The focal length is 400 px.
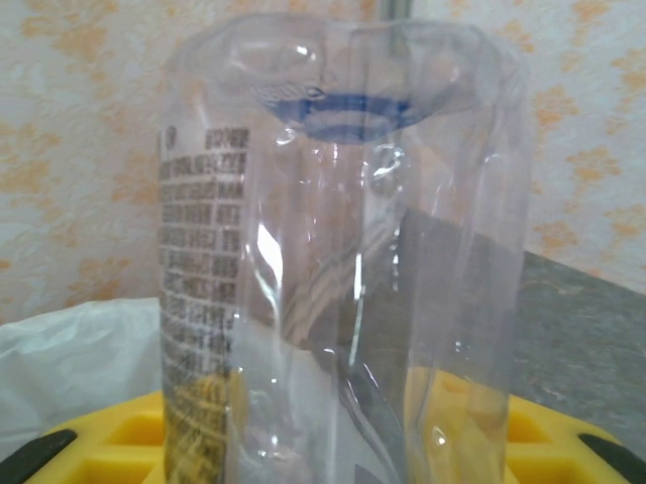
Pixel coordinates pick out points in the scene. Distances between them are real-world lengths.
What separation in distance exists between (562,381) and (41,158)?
0.568 meters

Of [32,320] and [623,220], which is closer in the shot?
[32,320]

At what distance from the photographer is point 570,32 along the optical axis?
1.437 ft

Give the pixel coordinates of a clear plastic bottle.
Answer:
(343, 252)

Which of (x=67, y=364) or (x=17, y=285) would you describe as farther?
(x=17, y=285)

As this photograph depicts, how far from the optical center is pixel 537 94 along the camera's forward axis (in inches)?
19.47

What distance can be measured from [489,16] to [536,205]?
269 millimetres

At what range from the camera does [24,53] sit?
0.753 ft

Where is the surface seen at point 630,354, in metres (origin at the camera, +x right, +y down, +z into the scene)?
(0.391, 0.140, 0.492)

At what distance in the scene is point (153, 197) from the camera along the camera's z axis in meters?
0.345

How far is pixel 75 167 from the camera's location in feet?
0.915

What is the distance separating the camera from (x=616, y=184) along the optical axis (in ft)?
1.647

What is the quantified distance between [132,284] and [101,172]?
11.4cm

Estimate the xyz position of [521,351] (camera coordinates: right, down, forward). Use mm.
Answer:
(260, 139, 504)

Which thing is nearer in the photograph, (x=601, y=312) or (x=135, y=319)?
(x=135, y=319)

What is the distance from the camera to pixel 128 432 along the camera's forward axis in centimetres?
6.8

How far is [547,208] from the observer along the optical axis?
0.576 m

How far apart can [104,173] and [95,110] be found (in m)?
0.047
